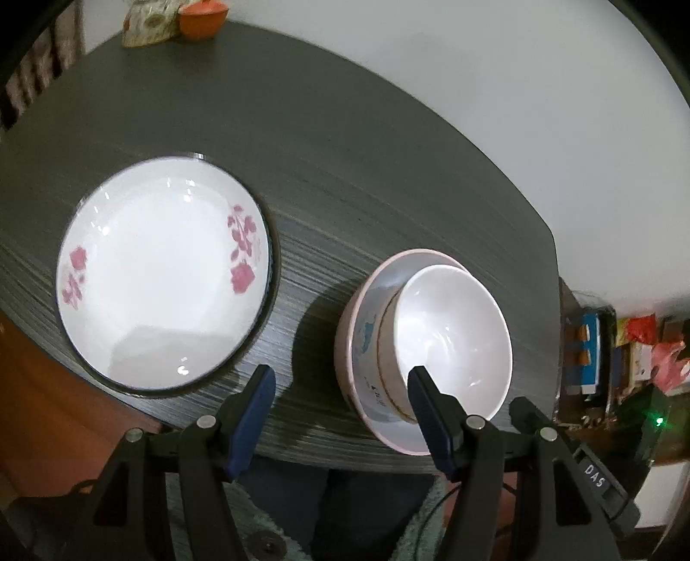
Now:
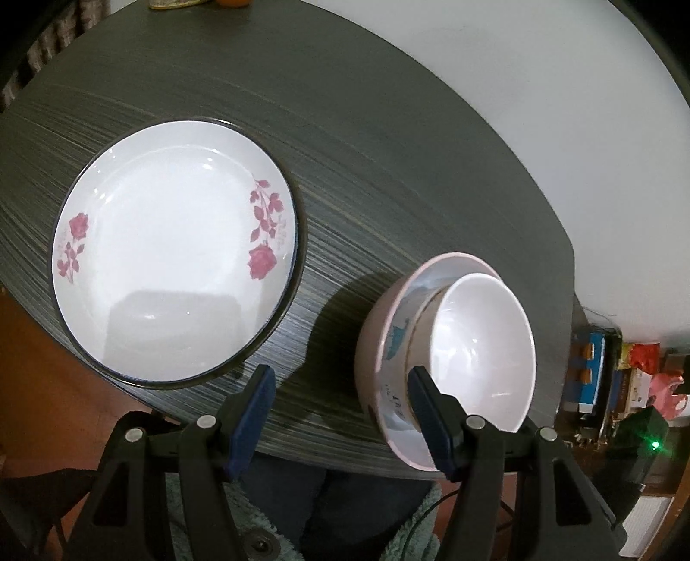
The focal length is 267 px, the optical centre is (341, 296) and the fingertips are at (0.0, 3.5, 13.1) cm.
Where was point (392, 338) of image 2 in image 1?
[364, 334]
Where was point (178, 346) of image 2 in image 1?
[175, 358]
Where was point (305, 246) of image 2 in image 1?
[279, 260]
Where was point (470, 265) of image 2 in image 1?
[433, 259]
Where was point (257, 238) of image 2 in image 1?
[236, 257]
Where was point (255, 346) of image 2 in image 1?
[243, 353]
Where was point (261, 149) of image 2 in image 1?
[233, 177]
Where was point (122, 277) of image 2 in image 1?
[123, 302]
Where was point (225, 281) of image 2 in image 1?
[213, 299]
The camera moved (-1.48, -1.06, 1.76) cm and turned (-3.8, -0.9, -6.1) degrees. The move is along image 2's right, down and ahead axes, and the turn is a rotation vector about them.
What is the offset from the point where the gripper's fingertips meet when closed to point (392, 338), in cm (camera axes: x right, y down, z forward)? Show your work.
Same point in image 1: (364, 334)
Lens distortion: too large to triangulate
Estimated depth ≈ 16.3 cm
Right of the camera = (x − centre x) × depth / focal length = (392 − 341) × 16.3 / 267 = 3.1 cm
Down from the camera = (y − centre y) × depth / focal length = (338 − 296) × 16.3 / 267 = 2.6 cm
From the fingertips = (right, down, depth) − fingertips = (3.1, 2.6, 16.3) − (0.0, 3.5, 13.1) = (3.1, -0.9, 3.2) cm
Between the fingers? no
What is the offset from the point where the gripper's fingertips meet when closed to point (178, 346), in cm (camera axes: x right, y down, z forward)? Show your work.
Same point in image 1: (175, 358)
Lens distortion: large, but it mostly cancels out here
Without the rotation = (175, 358) rotated by (3.8, 0.9, 6.1) degrees = (178, 322)
Parallax in y = 322 − 346 = -24 px
Pixels from centre = 322 − 296 = 26 px
Depth = (focal length × move down − pixels from centre × move ahead) / parallax = (267 × (-1.06) − 26 × 1.76) / (-24) = (-283.02 − 45.76) / (-24) = -328.78 / (-24) = 13.7 cm
Right of the camera ≈ -9.8 cm
Down from the camera ≈ 3.0 cm
From the fingertips = (right, down, depth) − fingertips = (-9.8, 3.0, 13.7) − (0.0, 3.5, 13.1) = (-9.8, -0.5, 0.6) cm
Between the fingers? no
